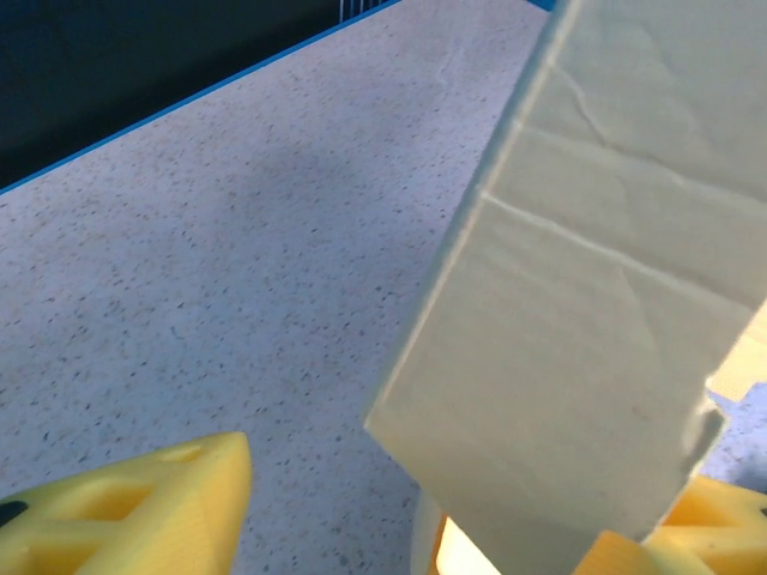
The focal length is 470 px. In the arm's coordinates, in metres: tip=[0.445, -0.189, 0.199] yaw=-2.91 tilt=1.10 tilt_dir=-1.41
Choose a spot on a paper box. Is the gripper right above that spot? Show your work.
Paper box: at (597, 280)
Spot straight below the gripper: (389, 458)
Gap right in the image ≈ 0.018 m
Gap up in the image ≈ 0.007 m
Image right, in the arm's axes = (cos(yaw), sin(yaw)) = (cos(-2.91), sin(-2.91)) = (-0.973, -0.230)
Image up, in the arm's axes = (-sin(yaw), cos(yaw)) = (0.230, -0.973)
Move = gap right × image right + gap up × image up = 0.018 × (-0.973, -0.230) + 0.007 × (0.230, -0.973) = (-0.016, -0.011) m
Target = tip + move = (0.445, -0.189) + (-0.016, -0.011) = (0.429, -0.200) m
Length of the move = √((-0.016)² + (-0.011)²) = 0.019 m
Lined up (within 0.02 m)? 0.019 < 0.02, so yes
